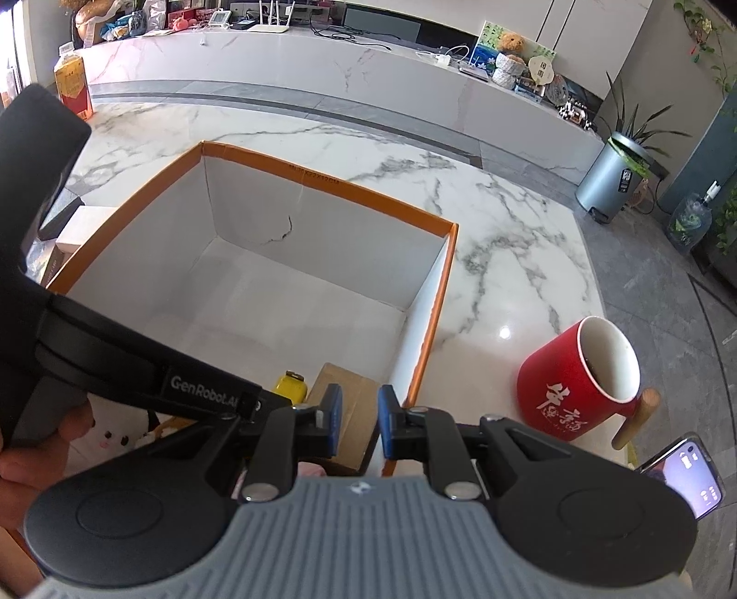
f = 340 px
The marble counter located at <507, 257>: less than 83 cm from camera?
Yes
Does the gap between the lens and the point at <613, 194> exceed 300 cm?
No
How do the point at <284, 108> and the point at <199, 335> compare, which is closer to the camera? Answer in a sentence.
Measured from the camera, the closer of the point at <284, 108> and the point at <199, 335> is the point at <199, 335>.
